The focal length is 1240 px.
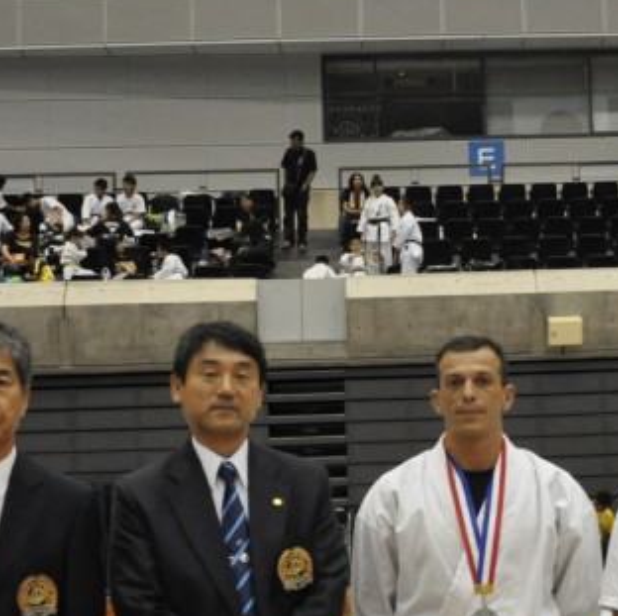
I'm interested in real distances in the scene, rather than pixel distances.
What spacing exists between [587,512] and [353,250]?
11.8 m

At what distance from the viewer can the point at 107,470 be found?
575 inches

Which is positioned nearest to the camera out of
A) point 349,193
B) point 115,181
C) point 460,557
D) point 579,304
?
point 460,557

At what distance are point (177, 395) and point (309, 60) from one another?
704 inches

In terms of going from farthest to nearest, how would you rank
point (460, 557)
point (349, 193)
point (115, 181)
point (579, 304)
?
point (115, 181) > point (349, 193) > point (579, 304) > point (460, 557)

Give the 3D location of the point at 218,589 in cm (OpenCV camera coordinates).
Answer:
(-24, 74, 332)

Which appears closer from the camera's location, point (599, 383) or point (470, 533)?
point (470, 533)

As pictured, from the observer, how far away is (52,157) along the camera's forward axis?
21.2m

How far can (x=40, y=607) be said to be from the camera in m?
3.25

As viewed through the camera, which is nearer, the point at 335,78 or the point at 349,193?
the point at 349,193

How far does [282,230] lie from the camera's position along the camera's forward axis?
17871mm

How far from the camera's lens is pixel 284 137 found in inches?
825

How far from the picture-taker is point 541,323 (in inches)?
557

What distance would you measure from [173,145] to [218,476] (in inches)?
709

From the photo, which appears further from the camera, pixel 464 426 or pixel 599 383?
pixel 599 383

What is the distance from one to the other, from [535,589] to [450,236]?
41.6 feet

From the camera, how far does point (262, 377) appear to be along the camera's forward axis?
362cm

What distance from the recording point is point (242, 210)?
1708cm

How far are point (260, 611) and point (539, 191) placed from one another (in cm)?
1489

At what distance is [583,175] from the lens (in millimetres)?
20626

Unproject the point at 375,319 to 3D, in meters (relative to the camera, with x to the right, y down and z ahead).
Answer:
(0.77, 0.13, 14.22)

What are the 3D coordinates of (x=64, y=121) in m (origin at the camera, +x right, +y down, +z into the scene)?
(-4.13, -3.16, 21.14)

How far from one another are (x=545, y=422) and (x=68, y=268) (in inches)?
238
